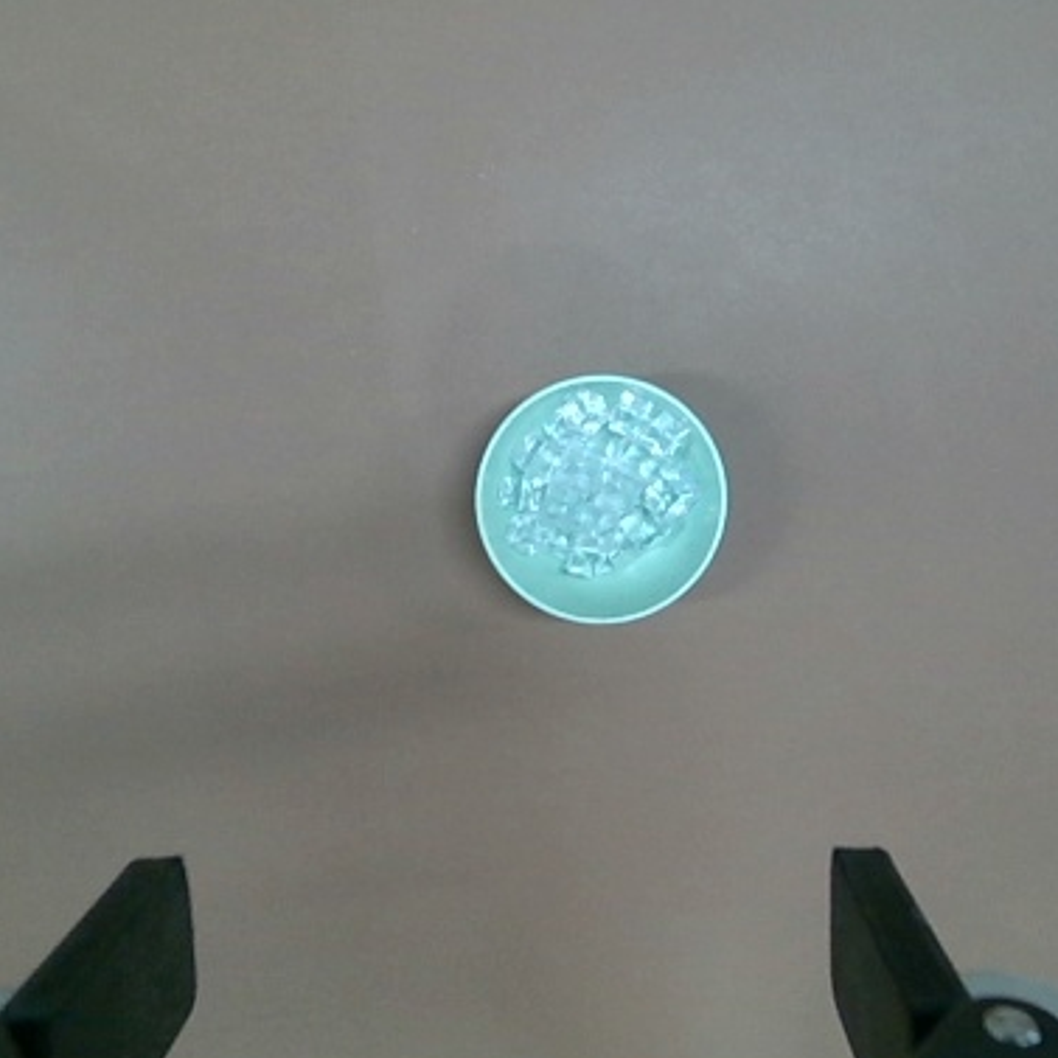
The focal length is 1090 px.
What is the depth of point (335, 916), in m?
0.668
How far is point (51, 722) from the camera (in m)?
0.651
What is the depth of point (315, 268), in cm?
62.0
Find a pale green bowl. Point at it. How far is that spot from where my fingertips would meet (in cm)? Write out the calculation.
Where the fingertips would meet: pixel (512, 871), depth ≈ 16.4 cm
Pale green bowl: pixel (663, 576), depth ≈ 60.2 cm
Ahead = object depth - fingertip depth = 60.2 - 16.4 = 43.8 cm
Right of the fingertips ≈ 5.5 cm
Down from the fingertips ≈ -0.4 cm
Total distance = sqrt(ahead^2 + right^2 + down^2) = sqrt(43.8^2 + 5.5^2 + (-0.4)^2) = 44.1 cm
